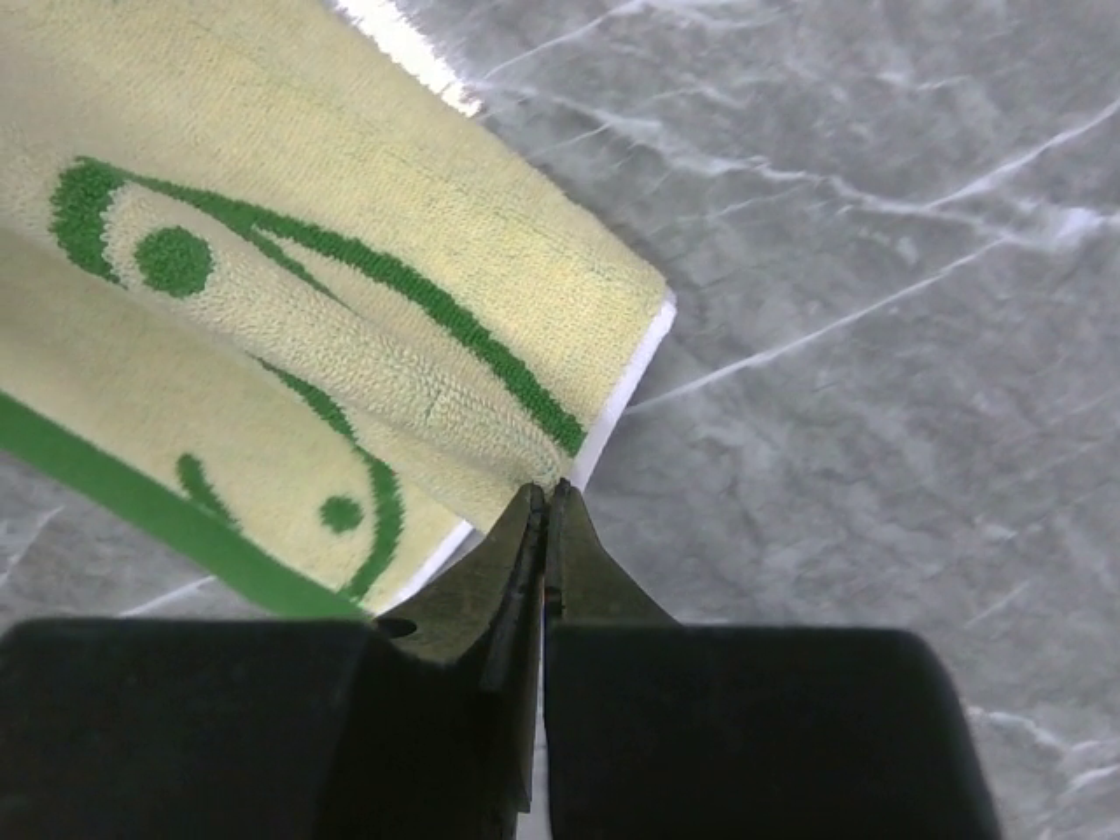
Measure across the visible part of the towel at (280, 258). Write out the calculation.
Actual span ≈ 15.1 cm
Opposite edges: (124, 516), (398, 67)
Span in pixels = √((398 − 124)² + (516 − 67)²) = 526 px
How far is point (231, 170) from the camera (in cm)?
17.9
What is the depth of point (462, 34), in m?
0.18
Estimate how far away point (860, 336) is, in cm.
21.6
